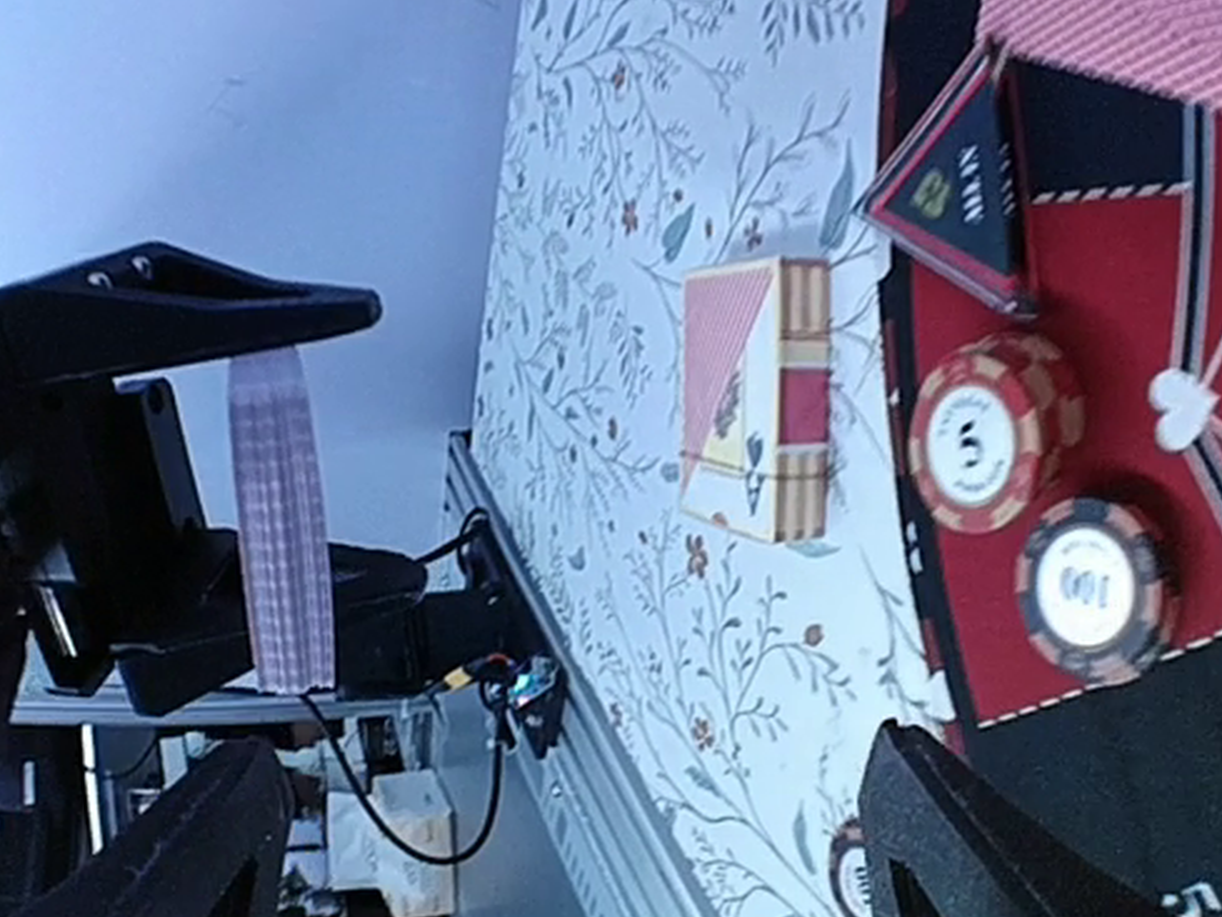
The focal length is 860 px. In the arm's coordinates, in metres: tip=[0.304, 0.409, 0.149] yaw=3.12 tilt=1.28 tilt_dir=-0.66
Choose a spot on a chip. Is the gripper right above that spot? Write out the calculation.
Chip: pixel (1095, 585)
Going straight down, the gripper lands at: (1162, 631)
Offset right in the picture: about -0.017 m
Offset up in the picture: about 0.009 m
Picture right, in the arm's axes = (cos(yaw), sin(yaw)) = (cos(3.12), sin(3.12)) = (-1.000, 0.022)
Picture up, in the arm's axes = (-sin(yaw), cos(yaw)) = (-0.022, -1.000)
Move = offset right * picture right + offset up * picture up = -0.017 * (-1.000, 0.022) + 0.009 * (-0.022, -1.000) = (0.017, -0.009) m
New position = tip + move = (0.304, 0.409) + (0.017, -0.009) = (0.321, 0.400) m
Distance to move = sqrt(0.017^2 + (-0.009)^2) = 0.019 m
Lined up (within 0.02 m)? 0.019 < 0.02, so yes
